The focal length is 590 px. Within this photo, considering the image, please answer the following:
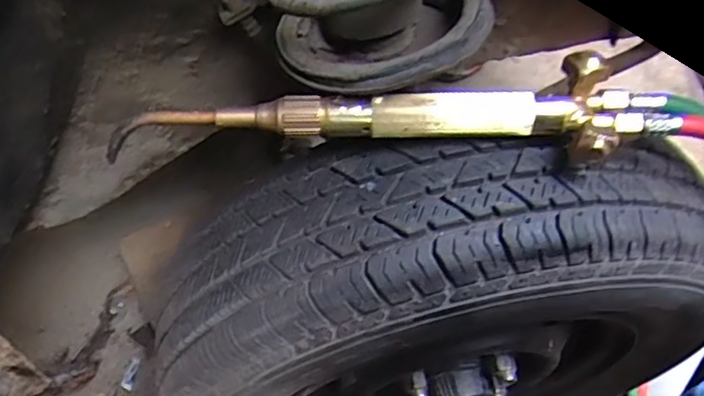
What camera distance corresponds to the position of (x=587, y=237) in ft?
1.18

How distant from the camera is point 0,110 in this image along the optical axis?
0.42 m

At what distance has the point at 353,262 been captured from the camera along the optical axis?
361 mm

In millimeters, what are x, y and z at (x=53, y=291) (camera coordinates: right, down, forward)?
(-538, 168, 1068)

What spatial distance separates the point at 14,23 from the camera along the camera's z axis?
0.38m

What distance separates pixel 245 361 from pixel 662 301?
0.29m

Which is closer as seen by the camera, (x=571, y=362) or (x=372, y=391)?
(x=372, y=391)

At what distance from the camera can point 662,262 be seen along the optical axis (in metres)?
0.39

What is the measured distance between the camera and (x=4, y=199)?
498 mm

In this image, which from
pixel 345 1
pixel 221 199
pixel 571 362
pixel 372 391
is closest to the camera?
pixel 345 1

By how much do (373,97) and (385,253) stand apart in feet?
0.32

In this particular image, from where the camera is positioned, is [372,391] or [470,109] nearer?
[470,109]

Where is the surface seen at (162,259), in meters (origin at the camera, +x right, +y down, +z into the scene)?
(-0.345, 0.112, 1.078)

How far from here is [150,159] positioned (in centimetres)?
64.9

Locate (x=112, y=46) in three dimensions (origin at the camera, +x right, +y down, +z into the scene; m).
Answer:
(-0.221, -0.139, 0.546)

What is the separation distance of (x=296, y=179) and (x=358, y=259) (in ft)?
0.27

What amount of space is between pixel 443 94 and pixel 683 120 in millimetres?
152

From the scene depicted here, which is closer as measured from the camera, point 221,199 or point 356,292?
point 356,292

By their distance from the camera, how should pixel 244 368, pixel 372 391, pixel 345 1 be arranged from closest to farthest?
pixel 345 1 < pixel 244 368 < pixel 372 391

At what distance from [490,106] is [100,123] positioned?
0.42 metres

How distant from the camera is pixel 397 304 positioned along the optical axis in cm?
35.9

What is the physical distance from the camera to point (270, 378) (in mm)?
399

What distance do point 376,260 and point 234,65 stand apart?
0.33 m
